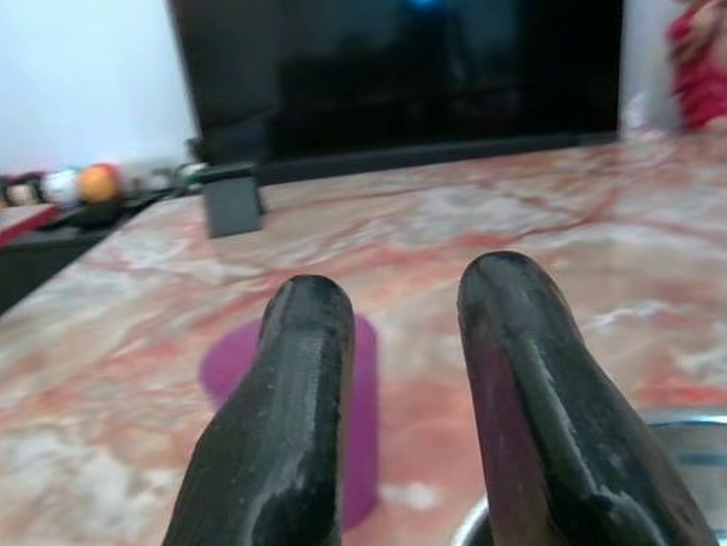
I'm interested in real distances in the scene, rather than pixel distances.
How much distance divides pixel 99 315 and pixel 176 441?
21.9 cm

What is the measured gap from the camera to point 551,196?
62.6 cm

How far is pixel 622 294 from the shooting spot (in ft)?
1.296

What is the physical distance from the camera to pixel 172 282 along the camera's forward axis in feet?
1.742

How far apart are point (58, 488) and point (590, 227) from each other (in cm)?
45.4

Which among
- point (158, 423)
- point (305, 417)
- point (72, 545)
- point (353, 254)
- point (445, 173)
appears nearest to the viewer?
point (305, 417)

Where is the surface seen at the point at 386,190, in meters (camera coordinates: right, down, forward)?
(0.028, -0.105, 0.742)

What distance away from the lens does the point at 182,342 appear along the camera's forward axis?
0.417 m

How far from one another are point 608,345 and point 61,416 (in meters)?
0.334

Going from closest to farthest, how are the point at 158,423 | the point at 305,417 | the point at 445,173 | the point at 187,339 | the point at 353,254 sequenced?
1. the point at 305,417
2. the point at 158,423
3. the point at 187,339
4. the point at 353,254
5. the point at 445,173

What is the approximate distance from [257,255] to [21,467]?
0.981ft

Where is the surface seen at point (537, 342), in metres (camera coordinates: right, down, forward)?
(0.023, 0.009, 0.076)

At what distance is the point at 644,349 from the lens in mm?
330

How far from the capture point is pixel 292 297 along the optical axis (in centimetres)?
9.4

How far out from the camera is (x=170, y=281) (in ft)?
1.757

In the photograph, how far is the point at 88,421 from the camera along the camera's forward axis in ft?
1.116

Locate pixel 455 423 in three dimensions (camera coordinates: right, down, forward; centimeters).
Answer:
(4.7, 7.7, 29.2)

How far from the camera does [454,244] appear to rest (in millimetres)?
528

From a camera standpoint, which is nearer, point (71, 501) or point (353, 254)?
point (71, 501)

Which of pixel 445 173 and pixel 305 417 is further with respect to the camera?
pixel 445 173

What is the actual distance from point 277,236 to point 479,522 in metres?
0.473

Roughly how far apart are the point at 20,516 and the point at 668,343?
35.6 cm

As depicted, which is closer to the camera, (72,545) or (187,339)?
(72,545)
